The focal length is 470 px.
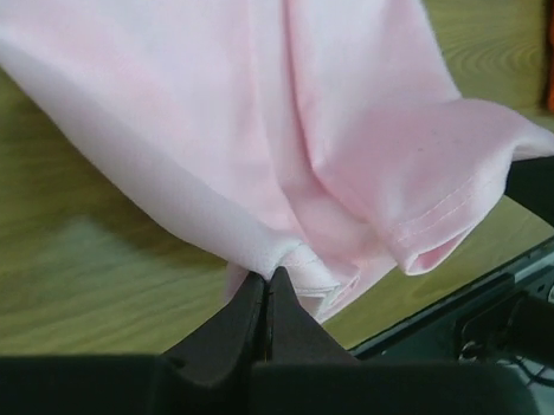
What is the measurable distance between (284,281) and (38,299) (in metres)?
0.118

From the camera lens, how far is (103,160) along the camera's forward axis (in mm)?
176

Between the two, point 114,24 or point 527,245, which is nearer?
point 114,24

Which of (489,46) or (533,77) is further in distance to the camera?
(533,77)

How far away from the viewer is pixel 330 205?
0.764 feet

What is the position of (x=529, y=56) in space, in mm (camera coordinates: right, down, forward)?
(222, -133, 401)

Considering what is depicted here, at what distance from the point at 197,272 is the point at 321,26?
144mm

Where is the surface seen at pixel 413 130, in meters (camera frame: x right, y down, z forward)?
(0.068, -0.038, 0.229)

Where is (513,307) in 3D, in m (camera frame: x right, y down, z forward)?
(0.233, 0.099, 0.446)

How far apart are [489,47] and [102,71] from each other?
0.303 metres

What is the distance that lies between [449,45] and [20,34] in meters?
0.273

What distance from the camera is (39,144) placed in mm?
180

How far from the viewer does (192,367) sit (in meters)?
0.072

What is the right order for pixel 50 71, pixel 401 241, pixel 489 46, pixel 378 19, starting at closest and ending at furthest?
pixel 50 71
pixel 401 241
pixel 378 19
pixel 489 46

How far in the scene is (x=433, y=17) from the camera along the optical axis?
31.0 cm

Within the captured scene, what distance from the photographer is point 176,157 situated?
0.199m

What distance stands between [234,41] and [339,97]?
0.068 metres

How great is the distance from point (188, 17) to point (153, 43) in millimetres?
22

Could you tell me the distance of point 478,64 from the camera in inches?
13.97

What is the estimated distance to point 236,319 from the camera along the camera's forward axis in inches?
3.86

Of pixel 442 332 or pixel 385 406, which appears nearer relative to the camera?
pixel 385 406

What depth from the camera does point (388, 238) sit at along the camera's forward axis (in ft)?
0.630

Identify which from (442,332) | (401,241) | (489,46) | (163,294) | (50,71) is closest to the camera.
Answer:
(50,71)
